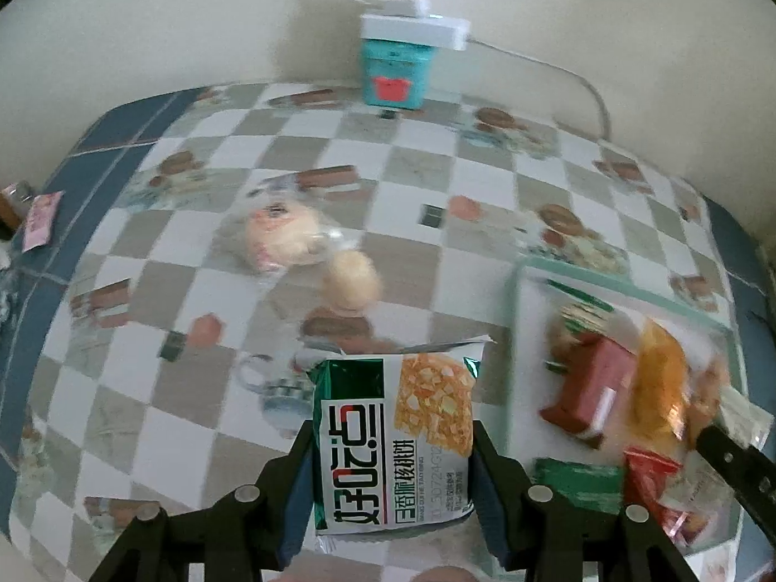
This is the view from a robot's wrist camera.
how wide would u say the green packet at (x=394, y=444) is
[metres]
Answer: Roughly 0.048 metres.
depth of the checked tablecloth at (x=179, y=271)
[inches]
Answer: Somewhere near 10.1 inches.
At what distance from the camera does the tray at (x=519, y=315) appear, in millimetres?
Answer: 251 millimetres or so.
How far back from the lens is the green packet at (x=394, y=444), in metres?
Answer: Somewhere near 0.097 metres.
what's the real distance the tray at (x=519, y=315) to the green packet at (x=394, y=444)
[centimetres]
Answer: Around 19.0 centimetres.
